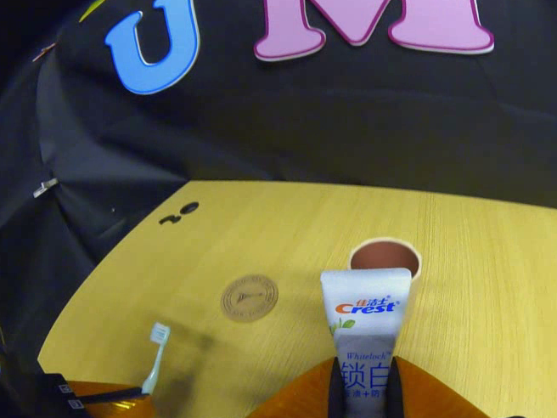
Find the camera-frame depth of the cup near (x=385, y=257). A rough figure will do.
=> Around 29 centimetres.
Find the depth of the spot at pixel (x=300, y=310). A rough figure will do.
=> Around 34 centimetres.
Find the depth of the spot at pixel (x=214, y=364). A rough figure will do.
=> Around 30 centimetres.
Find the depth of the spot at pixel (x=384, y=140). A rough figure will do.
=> Around 45 centimetres.
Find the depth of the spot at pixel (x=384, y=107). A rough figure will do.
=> Around 40 centimetres.
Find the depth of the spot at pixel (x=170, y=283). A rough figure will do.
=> Around 47 centimetres.
